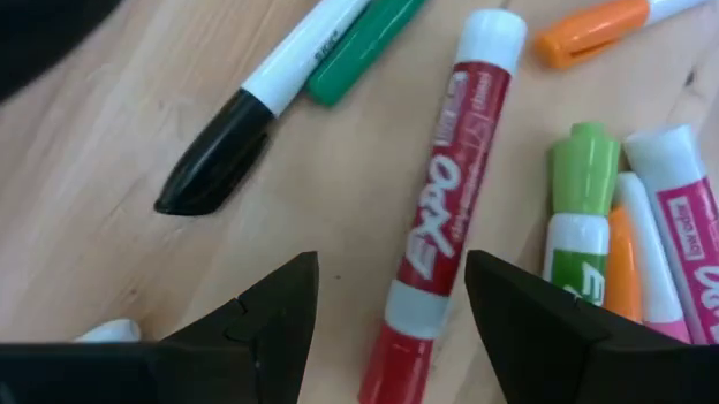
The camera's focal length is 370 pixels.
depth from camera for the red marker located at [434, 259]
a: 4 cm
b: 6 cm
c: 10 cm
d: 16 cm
c
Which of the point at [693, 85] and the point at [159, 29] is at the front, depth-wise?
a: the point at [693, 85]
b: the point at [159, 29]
b
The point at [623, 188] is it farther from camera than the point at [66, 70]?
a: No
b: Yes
b
